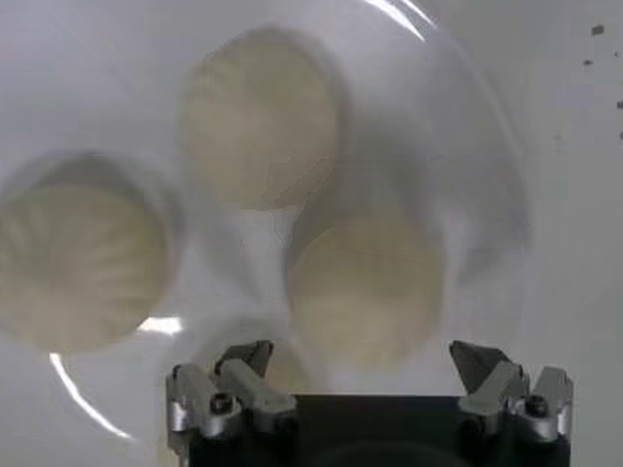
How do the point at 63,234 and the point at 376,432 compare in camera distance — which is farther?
the point at 63,234

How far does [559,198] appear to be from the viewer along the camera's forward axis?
0.28 metres

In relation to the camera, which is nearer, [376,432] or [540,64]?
[376,432]

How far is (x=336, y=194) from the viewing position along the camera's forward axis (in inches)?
10.19

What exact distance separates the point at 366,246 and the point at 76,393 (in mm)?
171

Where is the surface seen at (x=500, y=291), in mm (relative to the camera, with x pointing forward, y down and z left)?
(261, 33, -106)

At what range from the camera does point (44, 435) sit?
25.2 centimetres

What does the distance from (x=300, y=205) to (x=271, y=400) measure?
0.13 meters

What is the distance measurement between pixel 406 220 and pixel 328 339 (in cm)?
7.9

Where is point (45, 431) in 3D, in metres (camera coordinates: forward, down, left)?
(0.252, 0.102, 0.137)

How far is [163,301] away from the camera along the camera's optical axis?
256mm

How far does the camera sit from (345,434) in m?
0.14

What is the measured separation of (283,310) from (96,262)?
0.316 feet

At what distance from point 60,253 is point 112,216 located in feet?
0.09

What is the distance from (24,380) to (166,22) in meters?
0.19

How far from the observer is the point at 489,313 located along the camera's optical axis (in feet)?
0.86

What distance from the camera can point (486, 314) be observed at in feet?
0.86

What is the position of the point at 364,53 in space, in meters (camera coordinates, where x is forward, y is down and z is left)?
(0.245, -0.093, -0.028)

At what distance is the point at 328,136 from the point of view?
0.25 meters

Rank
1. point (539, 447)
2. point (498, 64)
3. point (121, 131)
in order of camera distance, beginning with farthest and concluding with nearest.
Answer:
1. point (498, 64)
2. point (121, 131)
3. point (539, 447)

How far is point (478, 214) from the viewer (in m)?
0.26

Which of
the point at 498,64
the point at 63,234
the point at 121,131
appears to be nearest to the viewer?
the point at 63,234
